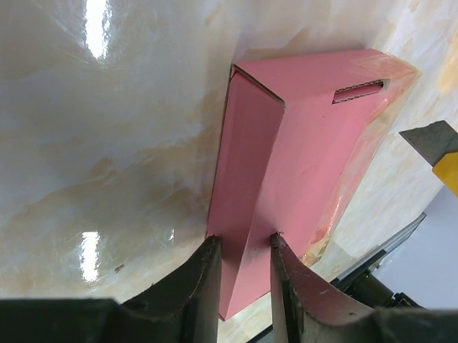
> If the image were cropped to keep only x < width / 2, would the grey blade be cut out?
Yes
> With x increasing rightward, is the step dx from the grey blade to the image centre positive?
No
